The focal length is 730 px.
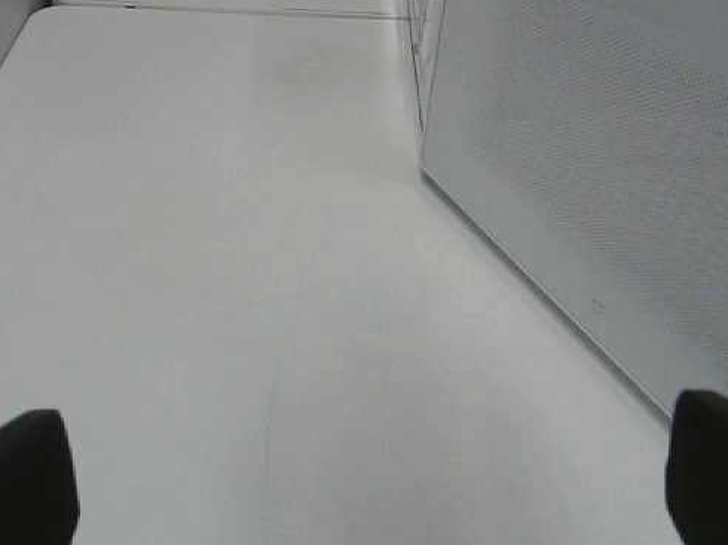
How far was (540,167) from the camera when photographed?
417 millimetres

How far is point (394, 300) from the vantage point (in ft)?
1.514

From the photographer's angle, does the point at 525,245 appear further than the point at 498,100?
Yes

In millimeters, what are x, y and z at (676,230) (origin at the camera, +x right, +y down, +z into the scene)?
(150, -20, 353)

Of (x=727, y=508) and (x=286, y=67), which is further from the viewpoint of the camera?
(x=286, y=67)

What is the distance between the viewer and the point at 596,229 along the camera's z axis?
15.73 inches

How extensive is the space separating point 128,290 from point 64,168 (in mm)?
131

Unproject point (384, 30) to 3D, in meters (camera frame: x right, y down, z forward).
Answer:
(0.019, -0.226, 0.679)

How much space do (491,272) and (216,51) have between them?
0.328m

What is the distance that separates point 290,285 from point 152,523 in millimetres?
164

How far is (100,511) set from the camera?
1.182 feet

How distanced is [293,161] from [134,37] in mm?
217

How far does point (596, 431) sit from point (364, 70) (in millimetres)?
368

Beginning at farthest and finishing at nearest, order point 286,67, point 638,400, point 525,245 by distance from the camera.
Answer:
point 286,67 > point 525,245 > point 638,400

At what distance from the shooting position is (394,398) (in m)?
0.413

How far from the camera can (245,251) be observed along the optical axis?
0.482 meters

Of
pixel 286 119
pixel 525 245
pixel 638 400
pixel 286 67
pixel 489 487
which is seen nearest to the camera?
pixel 489 487

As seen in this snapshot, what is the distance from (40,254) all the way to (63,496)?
0.389 meters

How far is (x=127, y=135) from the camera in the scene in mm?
554

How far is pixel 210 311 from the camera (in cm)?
44.7

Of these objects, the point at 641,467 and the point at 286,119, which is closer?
the point at 641,467

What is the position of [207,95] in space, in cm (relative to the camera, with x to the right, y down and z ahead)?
(-12.7, -14.4, 59.4)

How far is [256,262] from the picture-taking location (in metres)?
0.477
